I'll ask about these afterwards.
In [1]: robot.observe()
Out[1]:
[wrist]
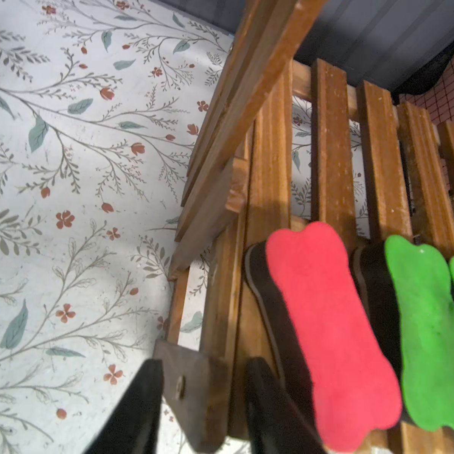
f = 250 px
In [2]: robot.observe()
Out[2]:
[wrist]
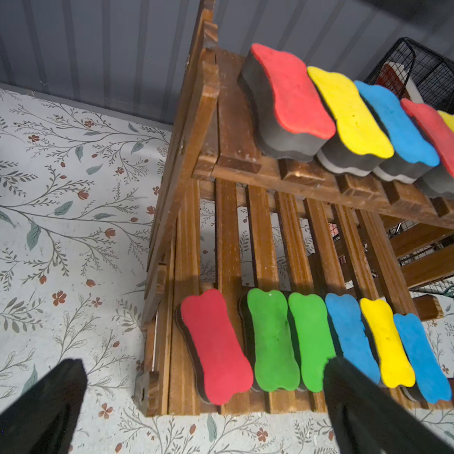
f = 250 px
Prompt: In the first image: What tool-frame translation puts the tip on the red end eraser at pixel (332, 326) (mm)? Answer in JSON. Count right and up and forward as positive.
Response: {"right_mm": 48, "up_mm": 16, "forward_mm": 5}

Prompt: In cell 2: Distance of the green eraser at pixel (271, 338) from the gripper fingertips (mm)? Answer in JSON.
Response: {"result_mm": 120}

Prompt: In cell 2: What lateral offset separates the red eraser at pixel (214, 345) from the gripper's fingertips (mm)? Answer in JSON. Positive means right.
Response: {"right_mm": 10}

